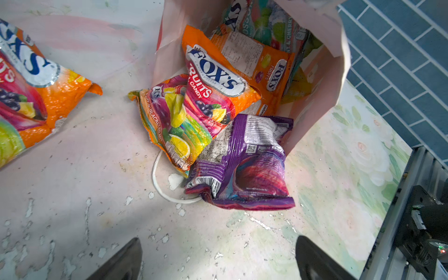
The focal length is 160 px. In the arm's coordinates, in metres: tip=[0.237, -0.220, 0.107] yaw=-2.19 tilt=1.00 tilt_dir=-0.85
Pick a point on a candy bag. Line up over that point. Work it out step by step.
Candy bag: at (237, 172)
Spot straight below the gripper: (186, 244)
Gap right in the image ≈ 0.042 m
Gap up in the image ≈ 0.065 m
Image right, in the arm's axes = (cos(yaw), sin(yaw)) = (cos(-2.19), sin(-2.19)) = (-0.580, -0.814)
Image up, in the arm's axes = (-sin(yaw), cos(yaw)) = (0.814, -0.580)
Move = gap right * image right + gap up * image up = 0.042 * (-0.580, -0.814) + 0.065 * (0.814, -0.580) = (0.029, -0.072) m
Target = tip + move = (0.237, -0.220) + (0.029, -0.072) = (0.266, -0.292) m
Distance to move = sqrt(0.029^2 + (-0.072)^2) = 0.078 m
Lined up already (within 0.02 m)? 0.078 >= 0.02, so no
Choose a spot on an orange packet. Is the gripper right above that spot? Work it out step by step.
Orange packet: at (263, 64)
Spot straight below the gripper: (186, 244)
Gap right in the image ≈ 0.086 m
Gap up in the image ≈ 0.228 m
Image right, in the arm's axes = (cos(yaw), sin(yaw)) = (cos(-2.19), sin(-2.19)) = (-0.580, -0.814)
Image up, in the arm's axes = (-sin(yaw), cos(yaw)) = (0.814, -0.580)
Move = gap right * image right + gap up * image up = 0.086 * (-0.580, -0.814) + 0.228 * (0.814, -0.580) = (0.136, -0.202) m
Target = tip + move = (0.237, -0.220) + (0.136, -0.202) = (0.373, -0.422) m
Distance to move = sqrt(0.136^2 + (-0.202)^2) = 0.244 m
Lined up (within 0.02 m)? 0.244 >= 0.02, so no
